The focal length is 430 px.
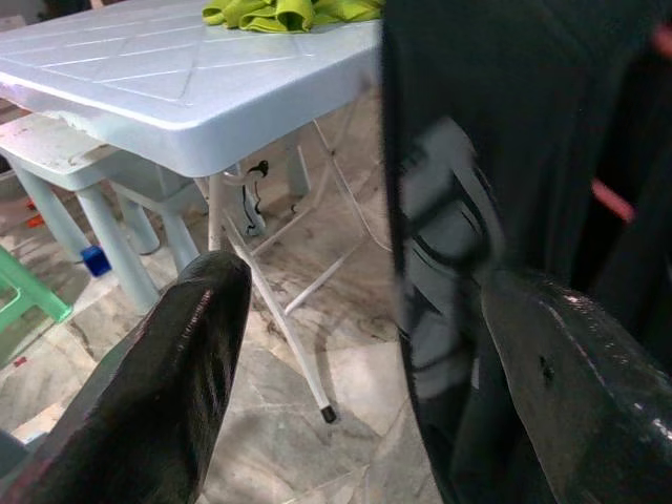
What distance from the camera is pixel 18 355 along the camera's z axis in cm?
113.0

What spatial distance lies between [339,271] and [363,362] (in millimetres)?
321

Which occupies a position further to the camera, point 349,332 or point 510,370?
point 349,332

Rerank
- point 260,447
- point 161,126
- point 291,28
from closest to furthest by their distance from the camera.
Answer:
point 161,126
point 291,28
point 260,447

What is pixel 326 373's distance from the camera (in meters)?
1.005

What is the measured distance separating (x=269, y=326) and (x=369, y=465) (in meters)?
0.438

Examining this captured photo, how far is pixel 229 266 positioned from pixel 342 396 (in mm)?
928

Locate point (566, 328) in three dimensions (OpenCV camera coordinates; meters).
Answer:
(0.037, 0.012, 0.068)

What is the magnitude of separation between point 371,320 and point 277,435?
1.200 feet

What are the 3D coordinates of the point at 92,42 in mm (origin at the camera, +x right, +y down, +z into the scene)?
(-341, -293, 582)

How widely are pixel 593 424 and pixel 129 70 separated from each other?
507mm

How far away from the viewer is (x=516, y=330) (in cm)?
8.4

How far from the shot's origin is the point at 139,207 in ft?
4.269

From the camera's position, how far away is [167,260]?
1.349 m

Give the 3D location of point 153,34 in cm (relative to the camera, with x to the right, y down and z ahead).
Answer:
(-25.0, -29.7, 56.7)

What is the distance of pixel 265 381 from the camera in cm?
100.2

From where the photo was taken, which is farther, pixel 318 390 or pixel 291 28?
pixel 318 390

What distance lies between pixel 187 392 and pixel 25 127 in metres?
1.389

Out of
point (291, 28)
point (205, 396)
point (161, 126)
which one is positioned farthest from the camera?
point (291, 28)

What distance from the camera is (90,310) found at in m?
1.228

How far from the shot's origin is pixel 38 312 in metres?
1.230

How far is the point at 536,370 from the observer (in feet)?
0.250

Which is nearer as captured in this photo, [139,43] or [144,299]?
[139,43]
